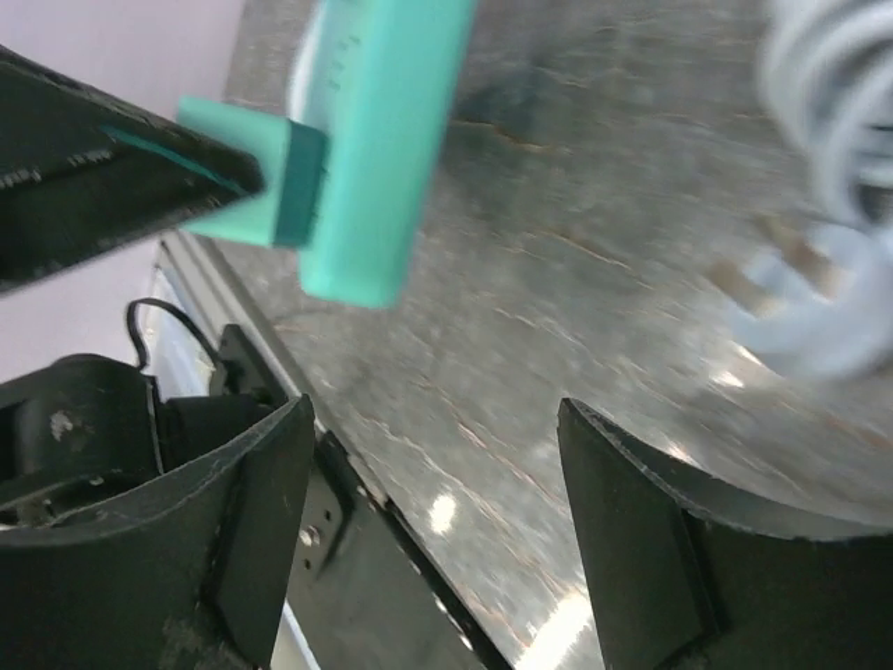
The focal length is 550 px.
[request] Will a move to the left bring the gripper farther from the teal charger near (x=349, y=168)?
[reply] No.
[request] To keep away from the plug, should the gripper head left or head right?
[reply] Left.
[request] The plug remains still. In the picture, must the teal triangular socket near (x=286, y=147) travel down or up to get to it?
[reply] Down.
